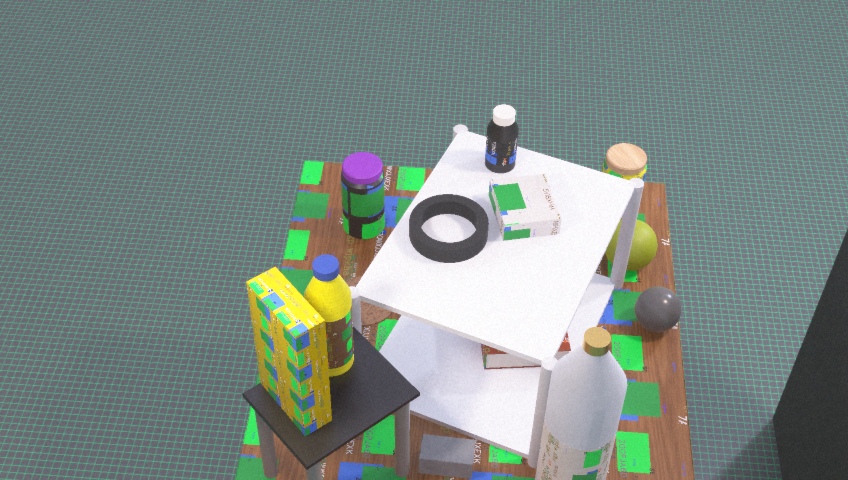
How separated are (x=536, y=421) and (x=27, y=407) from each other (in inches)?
51.71

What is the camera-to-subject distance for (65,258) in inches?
104.54

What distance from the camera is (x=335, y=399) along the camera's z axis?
1396 mm

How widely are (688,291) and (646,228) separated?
35.98 inches

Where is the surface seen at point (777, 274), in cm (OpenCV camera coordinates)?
(80.7, 7.9, 265.7)

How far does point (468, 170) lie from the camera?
1626mm

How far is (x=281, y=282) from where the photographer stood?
1.28m

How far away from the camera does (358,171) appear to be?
5.691 feet

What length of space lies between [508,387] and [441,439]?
14.4 cm

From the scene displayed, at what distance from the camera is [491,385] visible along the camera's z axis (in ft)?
5.31

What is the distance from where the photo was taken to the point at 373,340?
5.517 feet

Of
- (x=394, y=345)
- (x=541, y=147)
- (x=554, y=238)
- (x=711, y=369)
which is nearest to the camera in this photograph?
(x=554, y=238)

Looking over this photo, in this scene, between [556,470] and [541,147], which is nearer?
[556,470]

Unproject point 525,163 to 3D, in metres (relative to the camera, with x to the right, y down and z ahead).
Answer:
(0.143, -0.108, 1.638)

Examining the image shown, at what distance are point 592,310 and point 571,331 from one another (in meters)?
0.05

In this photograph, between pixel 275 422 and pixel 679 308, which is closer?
pixel 275 422

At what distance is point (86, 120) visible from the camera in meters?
2.99
